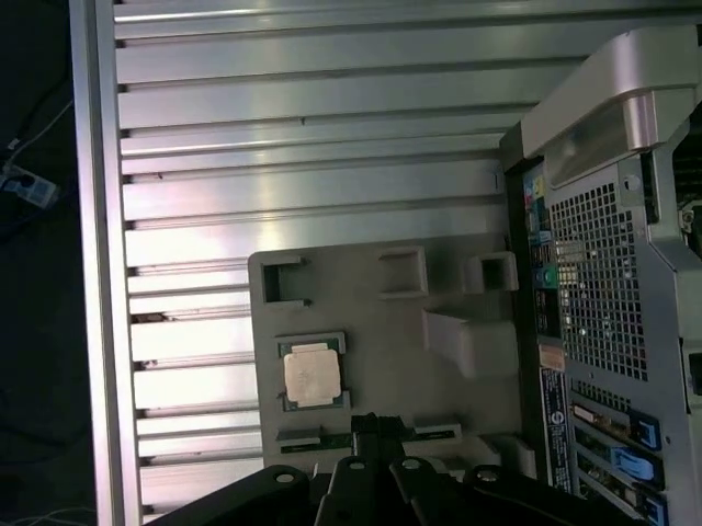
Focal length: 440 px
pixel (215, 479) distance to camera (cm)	35.8
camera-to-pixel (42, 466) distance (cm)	113.3
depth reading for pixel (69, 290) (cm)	114.9
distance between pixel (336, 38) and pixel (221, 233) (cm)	19.6
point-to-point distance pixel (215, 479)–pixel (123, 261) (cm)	19.8
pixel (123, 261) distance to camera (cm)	36.3
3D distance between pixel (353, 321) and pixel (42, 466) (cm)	122.4
